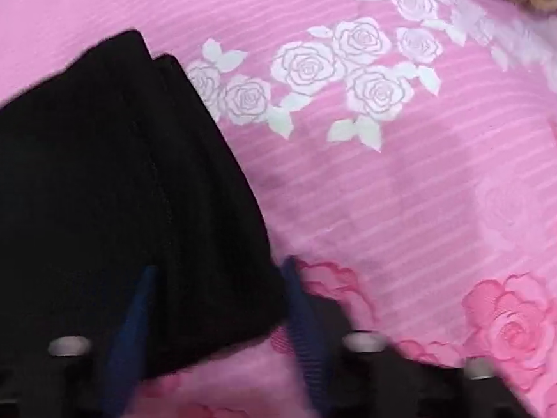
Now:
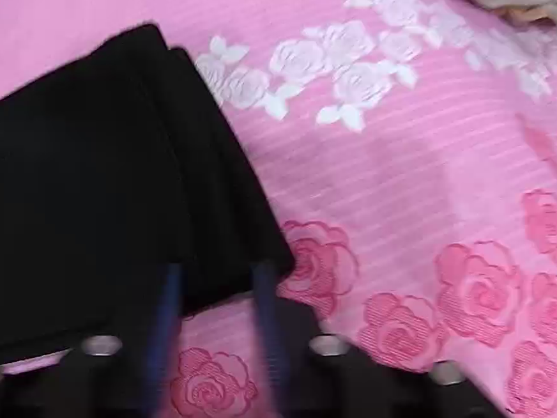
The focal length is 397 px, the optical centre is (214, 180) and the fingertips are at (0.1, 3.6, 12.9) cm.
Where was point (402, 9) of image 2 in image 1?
[418, 1]
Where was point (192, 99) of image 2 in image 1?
[177, 115]
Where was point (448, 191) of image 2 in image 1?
[478, 218]
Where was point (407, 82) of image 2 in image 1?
[430, 88]
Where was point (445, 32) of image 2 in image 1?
[468, 26]
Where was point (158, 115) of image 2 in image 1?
[146, 135]
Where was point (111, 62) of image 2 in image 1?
[90, 76]
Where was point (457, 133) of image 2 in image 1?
[486, 147]
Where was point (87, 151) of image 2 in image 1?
[69, 176]
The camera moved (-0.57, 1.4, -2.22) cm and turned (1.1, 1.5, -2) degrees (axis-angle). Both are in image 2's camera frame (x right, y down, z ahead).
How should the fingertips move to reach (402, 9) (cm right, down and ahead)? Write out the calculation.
Match in image 1: (418, 1)
Lens distortion: too large to triangulate
Depth: about 18.3 cm
Right of the camera: about 10.2 cm
Down from the camera: about -9.3 cm
Offset = (right, down, depth) - fingertips = (10.2, -9.3, 18.3) - (0.1, 3.6, 12.9) = (10.1, -12.9, 5.4) cm
Would the fingertips close on that exact spot? no
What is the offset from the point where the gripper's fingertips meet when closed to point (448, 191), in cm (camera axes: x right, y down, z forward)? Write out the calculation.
Match in image 1: (478, 218)
Lens distortion: too large to triangulate
Depth: about 14.0 cm
Right of the camera: about 9.4 cm
Down from the camera: about 0.4 cm
Offset = (right, down, depth) - fingertips = (9.4, 0.4, 14.0) - (0.1, 3.6, 12.9) = (9.3, -3.2, 1.1) cm
Would the fingertips close on that exact spot? no
